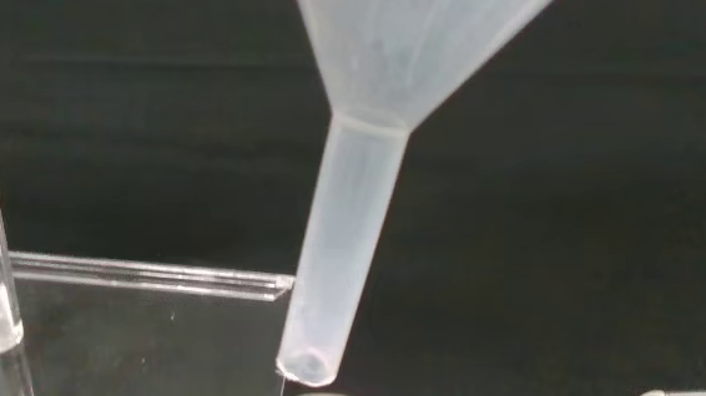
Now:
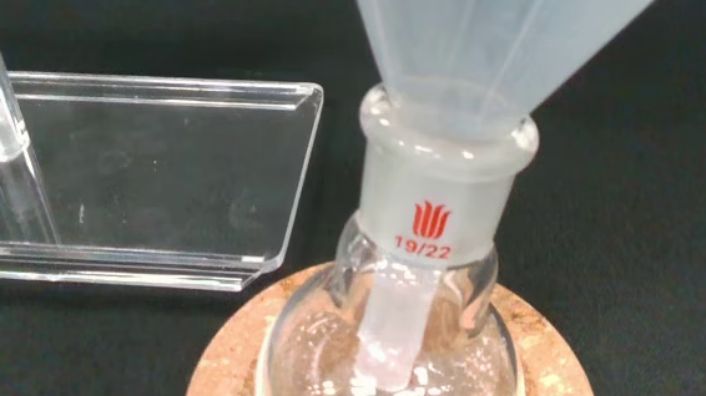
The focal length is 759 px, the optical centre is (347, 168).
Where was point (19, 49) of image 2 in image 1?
[10, 222]
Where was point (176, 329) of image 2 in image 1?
out of view
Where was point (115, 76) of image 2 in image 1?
[104, 259]
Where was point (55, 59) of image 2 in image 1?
[45, 235]
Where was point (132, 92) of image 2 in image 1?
[121, 279]
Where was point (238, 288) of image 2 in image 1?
out of view
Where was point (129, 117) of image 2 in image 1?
[118, 307]
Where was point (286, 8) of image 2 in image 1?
[265, 187]
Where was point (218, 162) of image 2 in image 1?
[204, 362]
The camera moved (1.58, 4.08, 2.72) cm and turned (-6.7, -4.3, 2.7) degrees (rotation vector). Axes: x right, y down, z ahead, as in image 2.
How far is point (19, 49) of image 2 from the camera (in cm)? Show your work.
Same point in image 1: (10, 222)
Lens distortion: small
With the camera's turn undone = (10, 222) rotated by (6.7, 4.3, -2.7) degrees = (78, 147)
Shift in y = 147 - 49 = 98 px
Pixels from centre = 147 - 168 = -21 px
Depth = (focal length × move down - pixels from centre × move ahead) / shift = (759 × 4.08 - (-21) × 2.72) / 98 = (3096.72 - (-57.12)) / 98 = 3153.84 / 98 = 32.2 cm
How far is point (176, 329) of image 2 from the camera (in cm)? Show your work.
Same point in image 1: out of view, so can't triangulate
Depth by eye ≈ 19.9 cm
